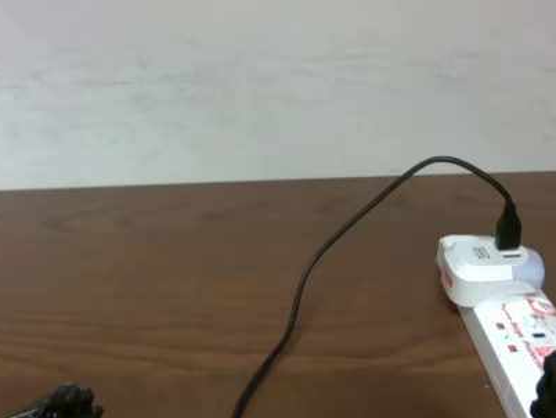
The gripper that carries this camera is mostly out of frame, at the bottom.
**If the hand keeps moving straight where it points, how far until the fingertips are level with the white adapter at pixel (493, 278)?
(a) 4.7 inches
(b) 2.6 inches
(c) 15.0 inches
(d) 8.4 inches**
d

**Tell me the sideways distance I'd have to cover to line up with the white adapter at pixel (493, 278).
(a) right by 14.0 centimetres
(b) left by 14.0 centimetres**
a

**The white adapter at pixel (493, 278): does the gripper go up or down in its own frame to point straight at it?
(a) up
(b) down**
b

